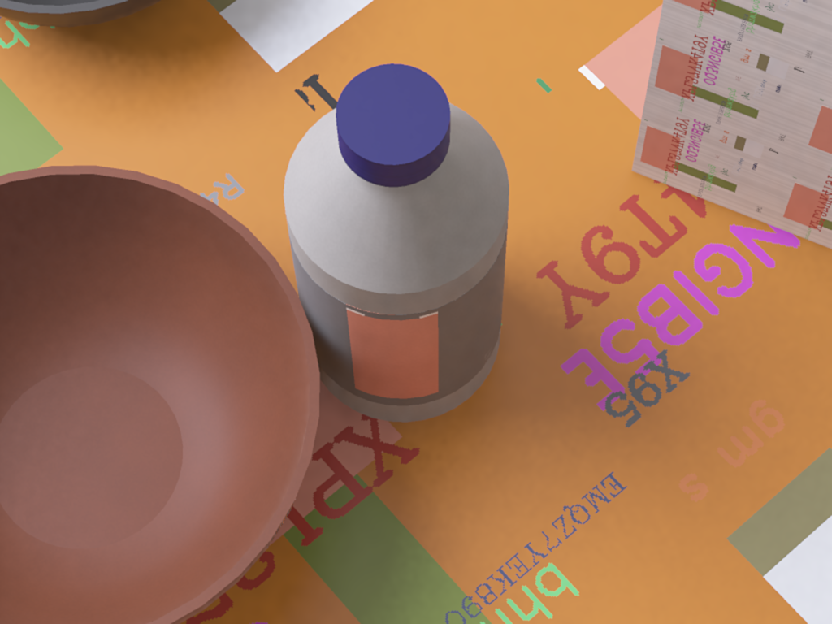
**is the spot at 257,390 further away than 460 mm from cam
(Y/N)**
Y

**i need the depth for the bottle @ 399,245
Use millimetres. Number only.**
557

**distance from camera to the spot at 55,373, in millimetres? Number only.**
664

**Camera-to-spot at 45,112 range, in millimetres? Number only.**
706

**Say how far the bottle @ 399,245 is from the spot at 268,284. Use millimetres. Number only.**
83

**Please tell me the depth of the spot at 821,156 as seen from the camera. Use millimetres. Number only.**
632

